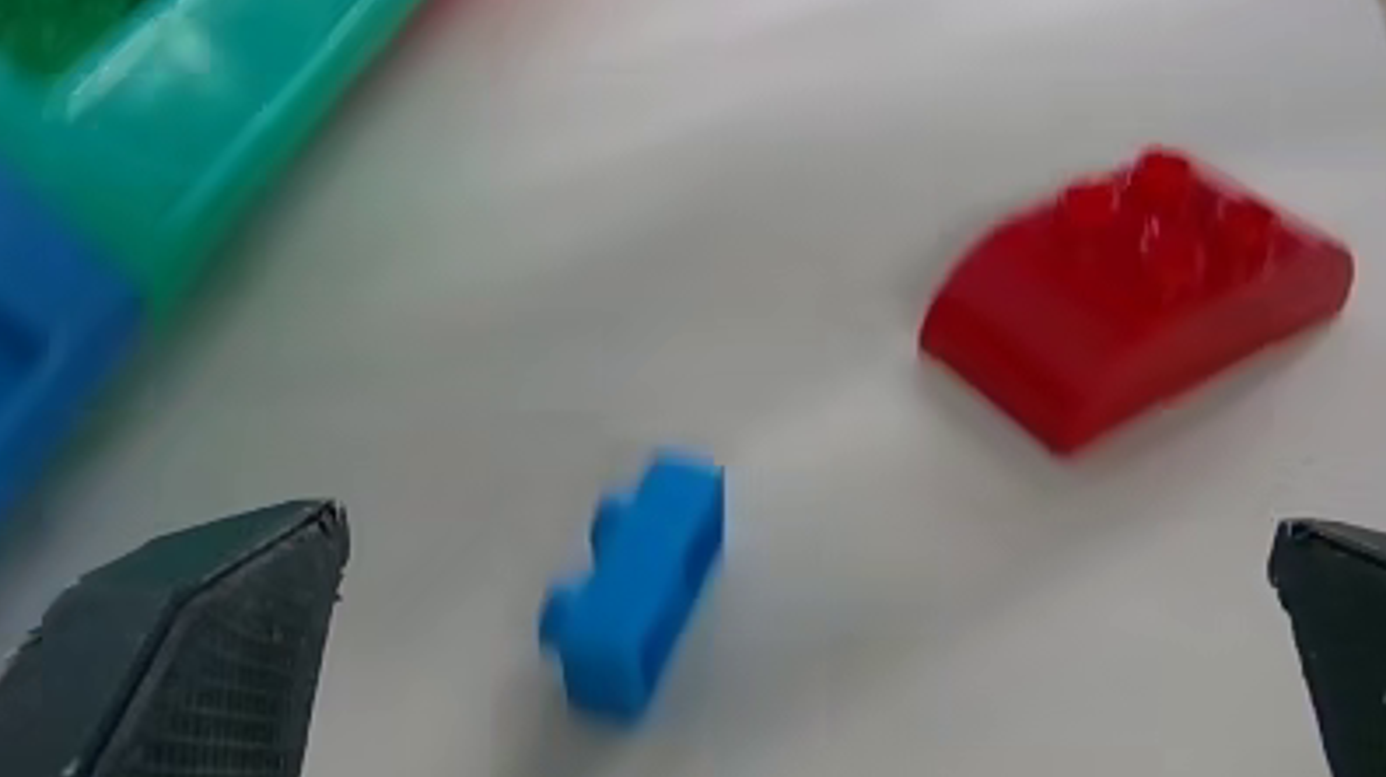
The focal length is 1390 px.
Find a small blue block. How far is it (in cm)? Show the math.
Location: (617, 621)
Edge pixels: (574, 704), (688, 456)
Apparent size = √((688 - 574)² + (704 - 456)²) = 273 px
Actual size ≈ 3.4 cm
Distance = focal length × actual size / apparent size = 1390 × 3.4 / 273 = 17.3 cm
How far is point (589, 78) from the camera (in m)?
0.279
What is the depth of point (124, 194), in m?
0.178
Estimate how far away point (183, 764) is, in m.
0.072
